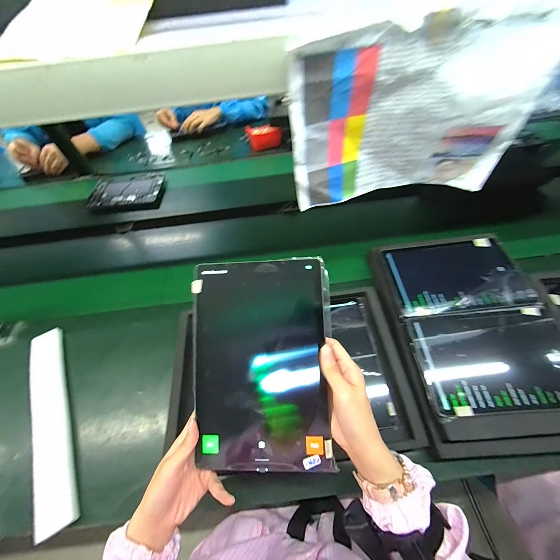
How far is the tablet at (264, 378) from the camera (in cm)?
31.1
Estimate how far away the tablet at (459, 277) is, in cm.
55.3
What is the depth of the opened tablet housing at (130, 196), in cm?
93.7
